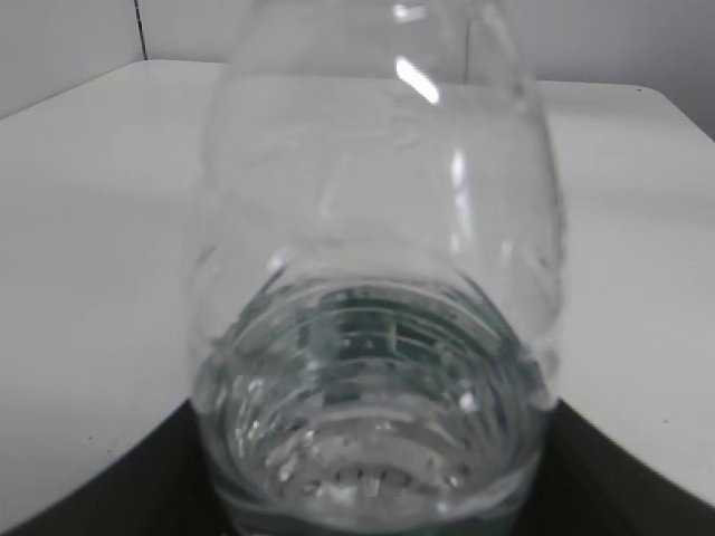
Question: i need the depth for the point at (541,276)
Answer: 28.6 cm.

Question: How far is the point at (673,166) from where the picture was taken?
Answer: 39.5 cm.

Question: Is the point at (553,462) nearer to the camera than the point at (644,47), or the other way round?
Answer: The point at (553,462).

Question: What's the range from the camera to the point at (77,482)?
Answer: 18.1 cm.

Question: what depth is the point at (547,495) at
Answer: 9.2 cm.

Question: The point at (708,174) closer than 16 cm to the lens? Yes or no?
Answer: No.

Question: How far is it from the point at (673,166) over to the point at (547,495)?
Answer: 37.3 cm.

